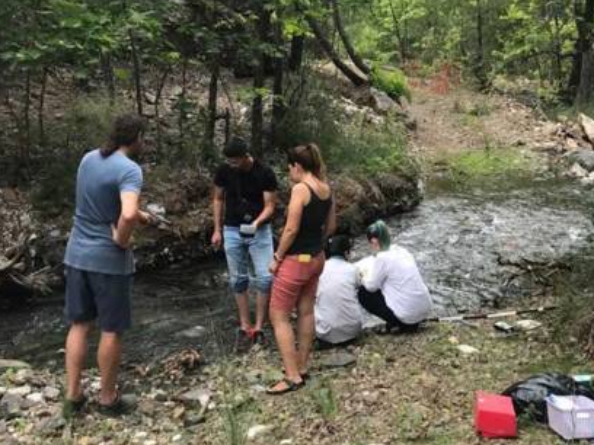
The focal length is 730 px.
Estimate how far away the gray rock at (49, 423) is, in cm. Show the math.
Opposite edges: (36, 430), (67, 420)
Physical size ~ 23.9 cm
Apparent size = sqrt((67 - 36)**2 + (430 - 420)**2) = 33 px
Depth = focal length * physical size / apparent size = 730 * 23.9 / 33 = 528.7 cm
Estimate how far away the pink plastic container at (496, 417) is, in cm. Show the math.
Opposite edges: (495, 393), (495, 438)
Physical size ~ 28.5 cm
Apparent size = 438 - 393 = 45 px
Depth = focal length * physical size / apparent size = 730 * 28.5 / 45 = 462.3 cm
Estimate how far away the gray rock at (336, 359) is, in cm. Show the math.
Opposite edges: (317, 361), (356, 357)
Physical size ~ 34.7 cm
Apparent size = sqrt((356 - 317)**2 + (361 - 357)**2) = 39 px
Depth = focal length * physical size / apparent size = 730 * 34.7 / 39 = 649.5 cm
